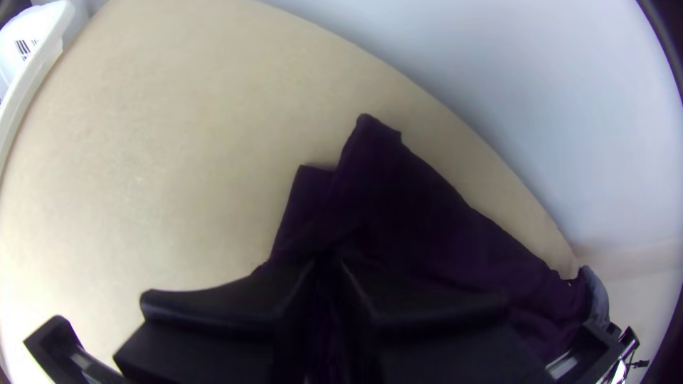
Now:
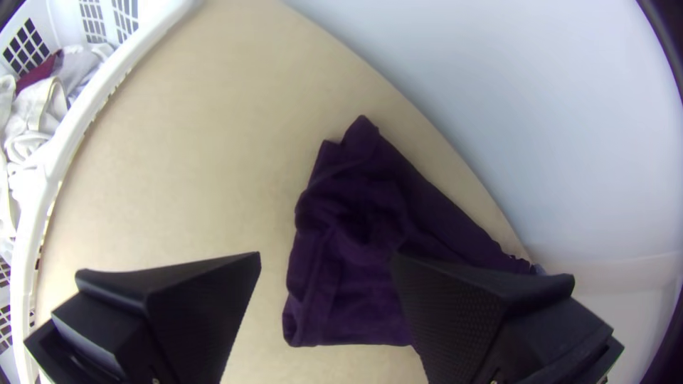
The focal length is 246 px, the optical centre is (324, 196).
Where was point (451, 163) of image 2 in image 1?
[498, 172]
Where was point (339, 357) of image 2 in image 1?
out of view
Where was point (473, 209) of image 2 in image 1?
[529, 232]
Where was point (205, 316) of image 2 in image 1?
on the gripper
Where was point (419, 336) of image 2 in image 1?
on the gripper
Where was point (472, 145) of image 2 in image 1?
[515, 135]
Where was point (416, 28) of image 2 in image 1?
out of view
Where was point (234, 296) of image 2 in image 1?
on the gripper
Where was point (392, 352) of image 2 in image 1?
out of view
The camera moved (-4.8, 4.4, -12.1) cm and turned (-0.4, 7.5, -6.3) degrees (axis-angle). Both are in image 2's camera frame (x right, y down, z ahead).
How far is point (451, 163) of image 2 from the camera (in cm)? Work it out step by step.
In image 1: (498, 172)
Lens distortion: too large to triangulate
Estimated depth ≈ 34.3 cm
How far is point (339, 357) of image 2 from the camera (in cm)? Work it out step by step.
In image 1: out of view, so can't triangulate
Estimated depth ≈ 21.7 cm
